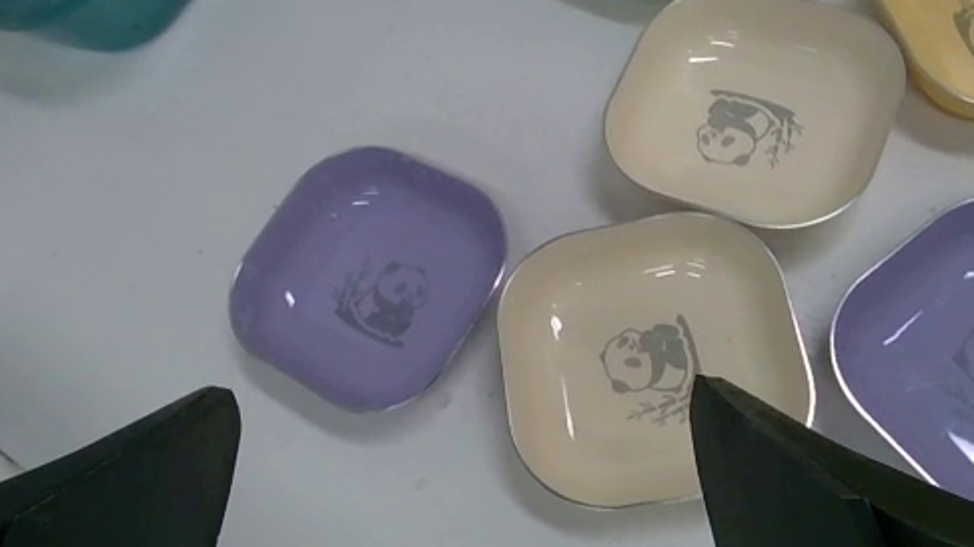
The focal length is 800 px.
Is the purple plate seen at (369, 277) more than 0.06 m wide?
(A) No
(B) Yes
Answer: B
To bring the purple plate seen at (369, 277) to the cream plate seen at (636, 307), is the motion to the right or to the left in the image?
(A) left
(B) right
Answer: B
